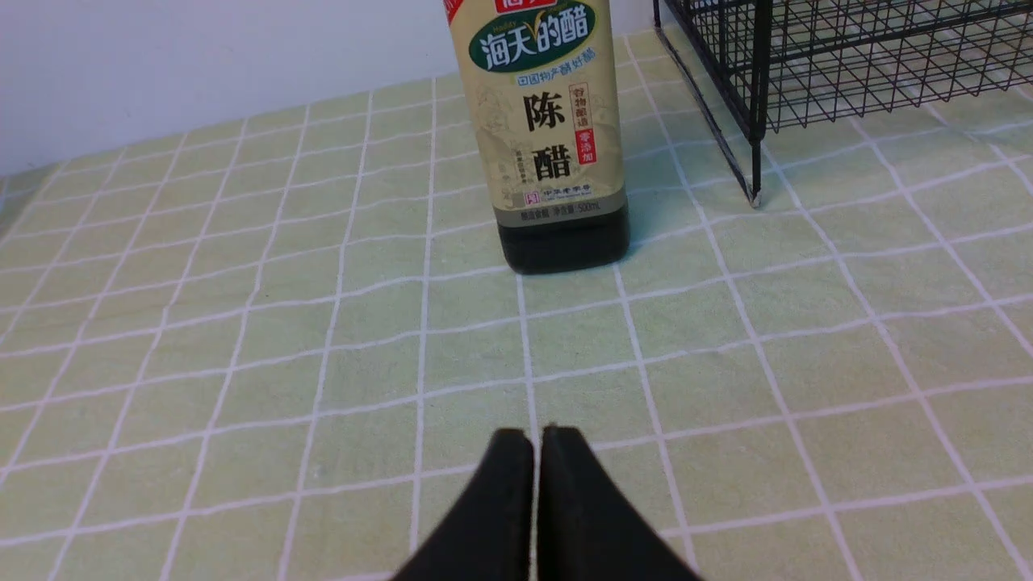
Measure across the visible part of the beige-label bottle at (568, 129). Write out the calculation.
Actual size ≈ 6.5 cm
Endpoints: (475, 138), (619, 125)
Size in pixels = sqrt((619 - 475)^2 + (138 - 125)^2) = 145 px
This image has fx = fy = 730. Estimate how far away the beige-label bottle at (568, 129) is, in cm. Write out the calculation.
Depth = focal length * actual size / size in pixels = 730 * 6.5 / 145 = 32.7 cm
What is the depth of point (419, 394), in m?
0.322
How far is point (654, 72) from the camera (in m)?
0.521
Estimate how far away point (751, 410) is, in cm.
28.6
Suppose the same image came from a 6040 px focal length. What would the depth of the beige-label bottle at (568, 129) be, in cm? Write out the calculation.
Depth = focal length * actual size / size in pixels = 6040 * 6.5 / 145 = 270.8 cm
